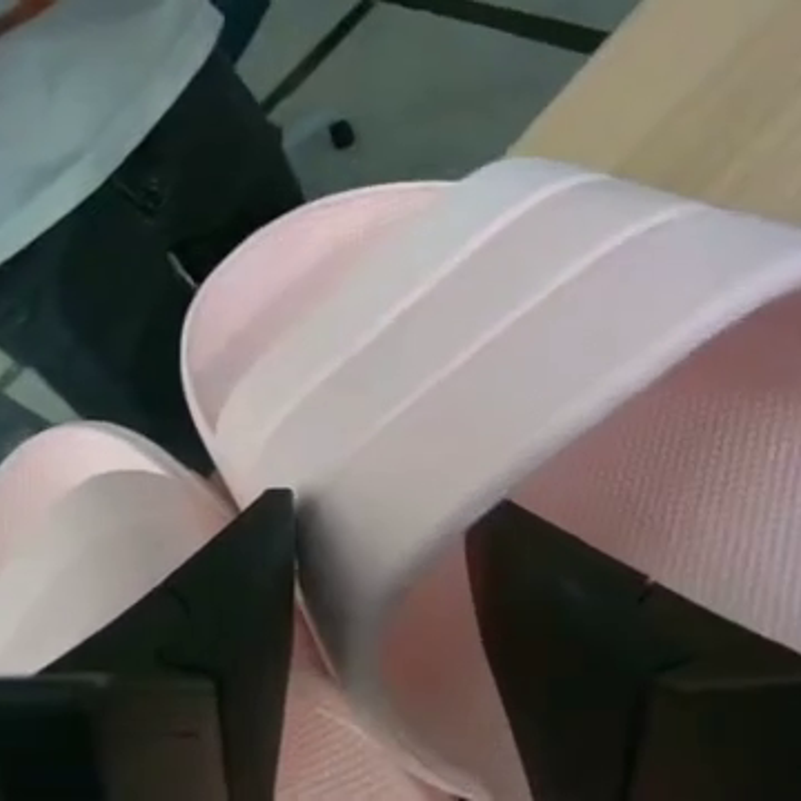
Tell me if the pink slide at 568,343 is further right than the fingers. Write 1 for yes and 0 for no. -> 1
